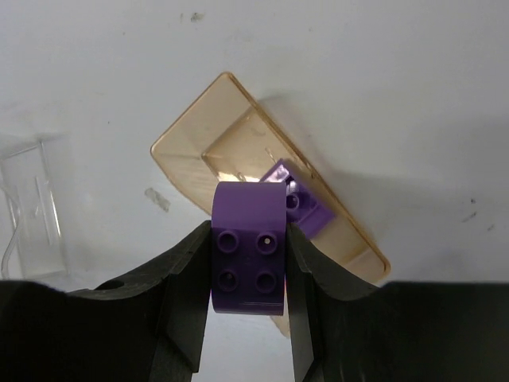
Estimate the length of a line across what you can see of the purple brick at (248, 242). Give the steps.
True size ≈ 5.6 cm
Opposite edges: (247, 313), (249, 182)
Size in the image = √((249 − 247)² + (313 − 182)²) = 131 px
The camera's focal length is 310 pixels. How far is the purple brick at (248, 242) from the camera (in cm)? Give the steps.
Distance = focal length × true size / size in the image = 310 × 5.6 / 131 = 13.3 cm
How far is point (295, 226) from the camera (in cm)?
13.6
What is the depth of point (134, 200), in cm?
30.3
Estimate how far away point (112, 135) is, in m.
0.31
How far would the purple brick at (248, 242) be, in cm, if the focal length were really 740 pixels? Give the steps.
Distance = focal length × true size / size in the image = 740 × 5.6 / 131 = 31.6 cm
